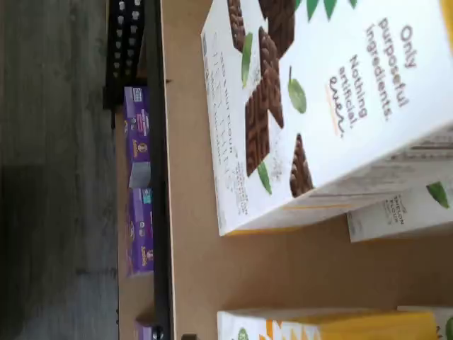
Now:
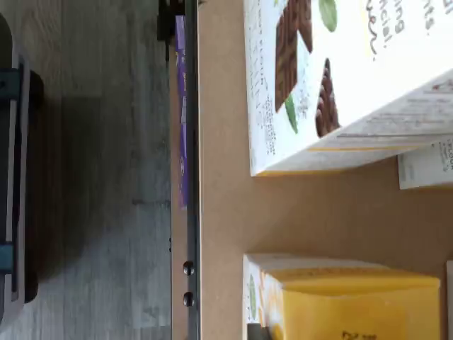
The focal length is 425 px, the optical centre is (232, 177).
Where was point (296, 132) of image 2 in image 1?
[270, 194]
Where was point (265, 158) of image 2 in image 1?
[235, 218]
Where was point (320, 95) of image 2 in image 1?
[293, 163]
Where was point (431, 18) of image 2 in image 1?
[388, 108]
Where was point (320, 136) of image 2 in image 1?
[295, 196]
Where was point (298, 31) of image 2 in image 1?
[268, 110]
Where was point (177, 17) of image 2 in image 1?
[126, 88]
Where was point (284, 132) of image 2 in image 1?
[257, 194]
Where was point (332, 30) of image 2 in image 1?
[302, 112]
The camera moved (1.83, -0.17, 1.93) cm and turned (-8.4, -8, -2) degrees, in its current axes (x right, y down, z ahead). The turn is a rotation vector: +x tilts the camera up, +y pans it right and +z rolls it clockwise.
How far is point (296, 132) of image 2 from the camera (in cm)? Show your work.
In image 1: (270, 194)
Lens distortion: small
With the camera's turn undone = (270, 194) rotated by (8.4, 8, 2) degrees = (332, 134)
Disparity in x = 332 - 296 = 36 px
Pixels from centre = 332 - 232 = 100 px
Depth = (focal length * move right - pixels from centre * move ahead) / disparity = (425 * 1.83 - 100 * 1.93) / 36 = (777.75 - 193) / 36 = 584.75 / 36 = 16.2 cm
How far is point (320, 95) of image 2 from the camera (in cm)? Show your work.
In image 1: (293, 163)
Lens distortion: small
With the camera's turn undone = (293, 163) rotated by (8.4, 8, 2) degrees = (358, 102)
Disparity in x = 358 - 320 = 38 px
Pixels from centre = 358 - 232 = 126 px
Depth = (focal length * move right - pixels from centre * move ahead) / disparity = (425 * 1.83 - 126 * 1.93) / 38 = (777.75 - 243.18) / 38 = 534.57 / 38 = 14.1 cm
